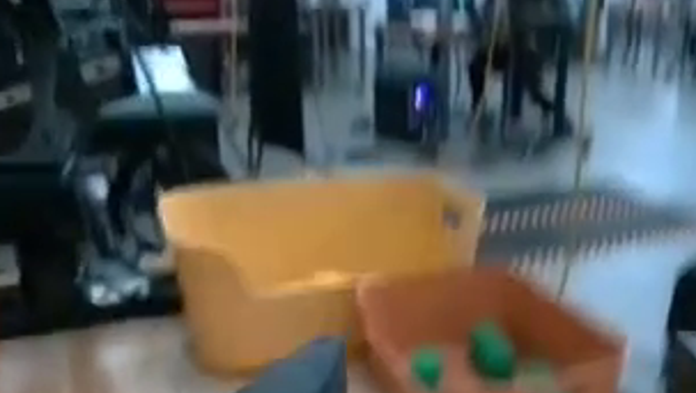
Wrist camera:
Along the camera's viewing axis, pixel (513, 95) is 526.4 centimetres out.
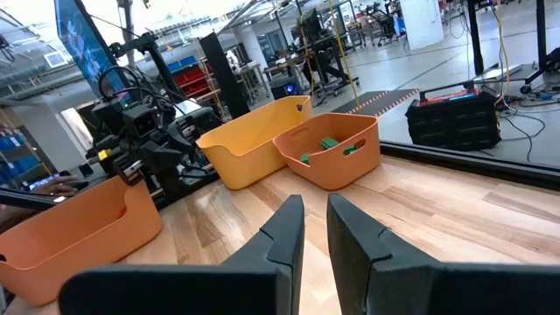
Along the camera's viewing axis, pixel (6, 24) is 412.7 centimetres out.
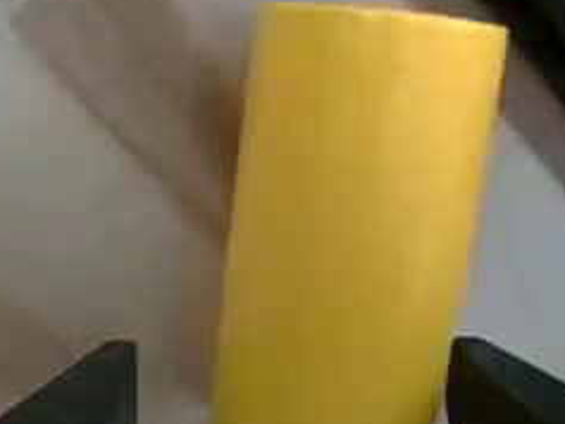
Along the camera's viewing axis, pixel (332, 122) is 8.6 centimetres out.
